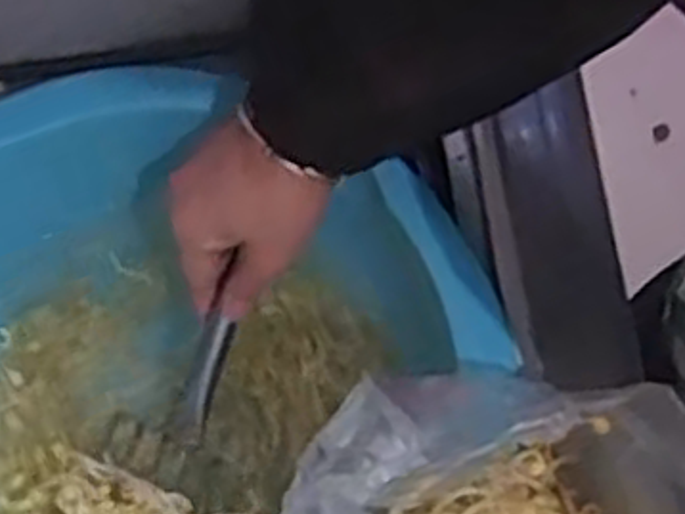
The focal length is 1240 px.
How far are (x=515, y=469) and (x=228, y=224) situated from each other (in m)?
0.184

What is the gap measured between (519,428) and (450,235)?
0.128 meters

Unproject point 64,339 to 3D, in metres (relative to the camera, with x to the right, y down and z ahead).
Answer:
(-0.175, 0.052, 0.771)

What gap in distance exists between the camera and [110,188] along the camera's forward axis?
29.19 inches

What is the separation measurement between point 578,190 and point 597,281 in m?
0.047

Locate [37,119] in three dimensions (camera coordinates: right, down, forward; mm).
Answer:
(-171, -77, 693)

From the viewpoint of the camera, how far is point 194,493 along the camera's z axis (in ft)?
2.343

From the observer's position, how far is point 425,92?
1.763 ft

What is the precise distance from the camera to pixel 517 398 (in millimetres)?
554

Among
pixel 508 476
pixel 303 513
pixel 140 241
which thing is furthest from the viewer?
pixel 140 241

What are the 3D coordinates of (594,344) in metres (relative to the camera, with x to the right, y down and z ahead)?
(0.123, 0.044, 0.612)

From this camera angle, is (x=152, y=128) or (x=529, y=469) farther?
(x=152, y=128)

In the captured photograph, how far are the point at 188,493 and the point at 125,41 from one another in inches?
10.36

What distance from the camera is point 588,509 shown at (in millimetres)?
579

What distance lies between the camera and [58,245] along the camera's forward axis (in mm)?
758

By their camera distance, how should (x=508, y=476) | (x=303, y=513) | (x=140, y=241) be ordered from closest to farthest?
(x=303, y=513), (x=508, y=476), (x=140, y=241)

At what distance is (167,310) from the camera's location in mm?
785

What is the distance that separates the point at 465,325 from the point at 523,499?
0.348 ft

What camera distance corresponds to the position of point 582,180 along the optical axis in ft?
2.057

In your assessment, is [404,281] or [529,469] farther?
[404,281]

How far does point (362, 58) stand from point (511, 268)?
15.2 centimetres

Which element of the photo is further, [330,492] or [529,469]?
[529,469]

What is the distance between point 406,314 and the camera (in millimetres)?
746
